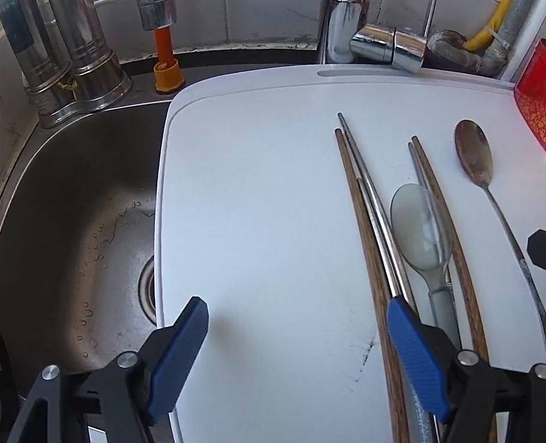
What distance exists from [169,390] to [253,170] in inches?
5.11

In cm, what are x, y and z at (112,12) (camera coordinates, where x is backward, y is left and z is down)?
(-27.3, 22.7, -28.5)

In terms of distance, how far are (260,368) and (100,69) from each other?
1.072 ft

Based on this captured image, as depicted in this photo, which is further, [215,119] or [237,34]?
[237,34]

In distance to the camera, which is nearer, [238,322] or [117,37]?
[238,322]

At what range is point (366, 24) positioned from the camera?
216 mm

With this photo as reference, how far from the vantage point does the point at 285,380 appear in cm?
11.2

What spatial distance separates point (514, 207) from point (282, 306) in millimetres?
177

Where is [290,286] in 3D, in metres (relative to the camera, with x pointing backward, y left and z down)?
(-0.135, -0.008, 0.031)

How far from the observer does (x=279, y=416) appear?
4.09 inches

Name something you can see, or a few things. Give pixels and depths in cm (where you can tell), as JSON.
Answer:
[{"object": "chrome tap", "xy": [346, 12], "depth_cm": 20.2}, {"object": "clear plastic spoon", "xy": [418, 225]}, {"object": "steel sink", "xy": [77, 211], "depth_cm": 33.9}, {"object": "steel spoon", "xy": [474, 153], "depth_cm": 16.1}, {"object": "white cutting board", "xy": [262, 211], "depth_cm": 15.7}]

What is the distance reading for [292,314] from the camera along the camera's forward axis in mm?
128

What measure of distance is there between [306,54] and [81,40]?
0.280 metres

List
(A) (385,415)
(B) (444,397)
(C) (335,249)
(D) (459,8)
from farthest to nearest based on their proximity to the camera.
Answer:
(D) (459,8) → (C) (335,249) → (A) (385,415) → (B) (444,397)

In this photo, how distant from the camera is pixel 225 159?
17.7 centimetres

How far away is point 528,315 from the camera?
11.6 cm

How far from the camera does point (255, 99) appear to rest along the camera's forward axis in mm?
209

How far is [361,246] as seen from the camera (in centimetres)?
14.4
